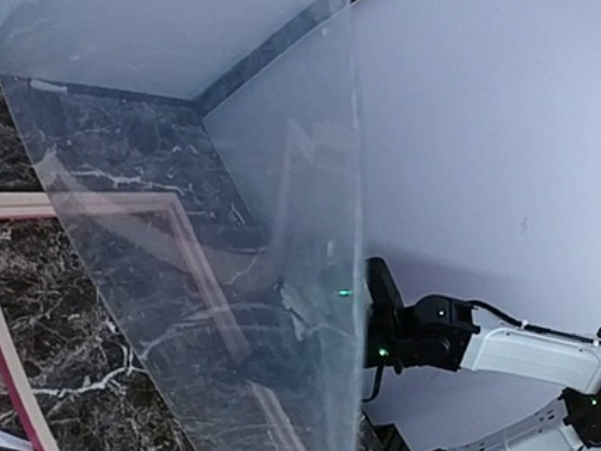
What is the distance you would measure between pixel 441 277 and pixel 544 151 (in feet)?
0.90

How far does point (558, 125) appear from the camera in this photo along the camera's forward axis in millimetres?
687

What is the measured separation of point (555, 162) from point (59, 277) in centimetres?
71.9

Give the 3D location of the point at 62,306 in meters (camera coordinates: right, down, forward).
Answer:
(-0.240, 0.082, 0.442)

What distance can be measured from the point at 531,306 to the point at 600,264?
5.39 inches

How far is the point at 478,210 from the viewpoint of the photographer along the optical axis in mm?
759

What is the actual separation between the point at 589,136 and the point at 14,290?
80.6 cm

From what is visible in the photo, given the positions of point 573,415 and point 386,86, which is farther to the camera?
point 386,86

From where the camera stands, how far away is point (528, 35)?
688 mm

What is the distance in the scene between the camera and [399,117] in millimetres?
799

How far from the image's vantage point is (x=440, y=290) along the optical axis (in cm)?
80.0

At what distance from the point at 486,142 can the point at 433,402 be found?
477 millimetres

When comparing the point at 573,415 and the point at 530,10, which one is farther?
the point at 530,10

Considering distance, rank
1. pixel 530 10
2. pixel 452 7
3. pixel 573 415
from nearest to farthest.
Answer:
pixel 573 415, pixel 530 10, pixel 452 7

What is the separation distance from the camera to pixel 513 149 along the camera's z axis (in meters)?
0.72

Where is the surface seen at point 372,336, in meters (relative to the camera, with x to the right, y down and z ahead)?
(0.080, 0.124, 0.525)

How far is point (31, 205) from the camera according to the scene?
46.6 cm

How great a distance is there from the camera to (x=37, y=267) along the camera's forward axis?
438 millimetres

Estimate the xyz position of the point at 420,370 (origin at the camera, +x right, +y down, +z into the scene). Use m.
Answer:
(0.217, 0.264, 0.832)

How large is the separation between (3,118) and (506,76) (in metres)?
0.73

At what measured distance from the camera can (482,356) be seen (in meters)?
0.49

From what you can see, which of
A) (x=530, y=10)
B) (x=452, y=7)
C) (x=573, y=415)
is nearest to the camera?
(x=573, y=415)
